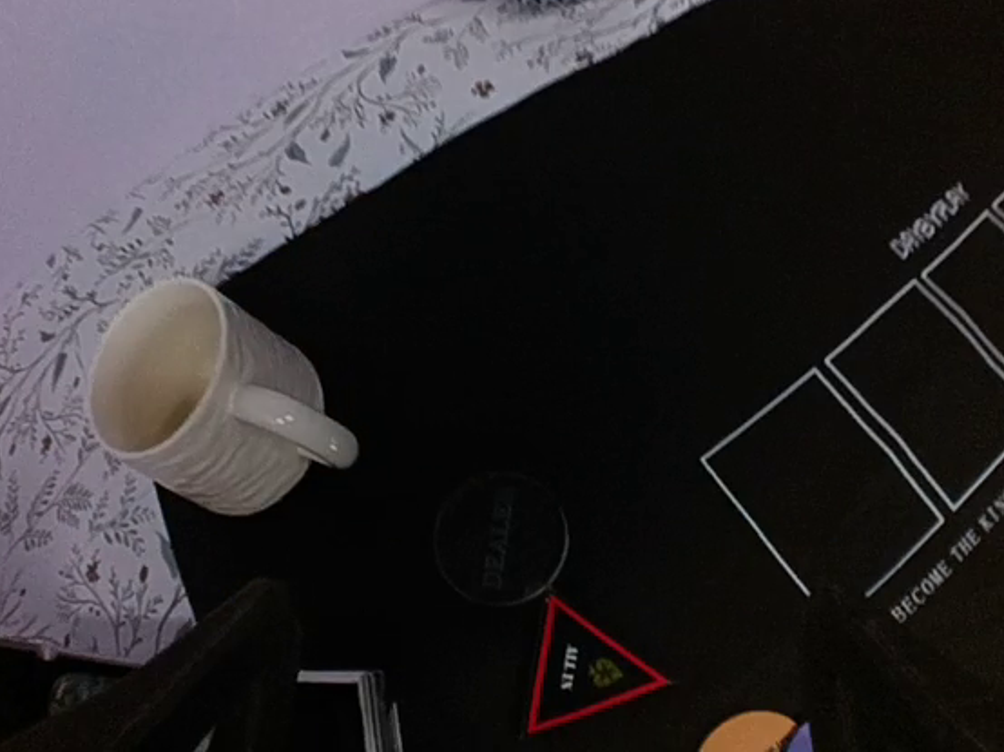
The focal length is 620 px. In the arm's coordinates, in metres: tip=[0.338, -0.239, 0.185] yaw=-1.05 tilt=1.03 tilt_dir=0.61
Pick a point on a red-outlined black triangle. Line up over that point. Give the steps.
Red-outlined black triangle: pixel (656, 680)
Where the gripper would land: (606, 649)
Error right in the picture ≈ 0.019 m
Error up in the picture ≈ -0.015 m
Picture right, in the arm's axes = (cos(yaw), sin(yaw)) = (cos(-1.05), sin(-1.05)) = (0.498, -0.867)
Picture up, in the arm's axes = (-sin(yaw), cos(yaw)) = (0.867, 0.498)
Move = error right · picture right + error up · picture up = 0.019 · (0.498, -0.867) + (-0.015) · (0.867, 0.498) = (-0.004, -0.024) m
Goal = tip + move = (0.338, -0.239) + (-0.004, -0.024) = (0.334, -0.263) m
Distance to move = √((-0.004)² + (-0.024)²) = 0.024 m
Already lined up (within 0.02 m)? 0.024 ≥ 0.02, so no
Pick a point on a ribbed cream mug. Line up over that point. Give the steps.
Ribbed cream mug: pixel (198, 363)
Where the gripper would land: (606, 649)
Error right in the picture ≈ -0.197 m
Error up in the picture ≈ 0.123 m
Picture right, in the arm's axes = (cos(yaw), sin(yaw)) = (cos(-1.05), sin(-1.05)) = (0.498, -0.867)
Picture up, in the arm's axes = (-sin(yaw), cos(yaw)) = (0.867, 0.498)
Move = error right · picture right + error up · picture up = -0.197 · (0.498, -0.867) + 0.123 · (0.867, 0.498) = (0.009, 0.232) m
Goal = tip + move = (0.338, -0.239) + (0.009, 0.232) = (0.347, -0.007) m
Distance to move = √(0.009² + 0.232²) = 0.232 m
Already lined up (within 0.02 m)? 0.232 ≥ 0.02, so no
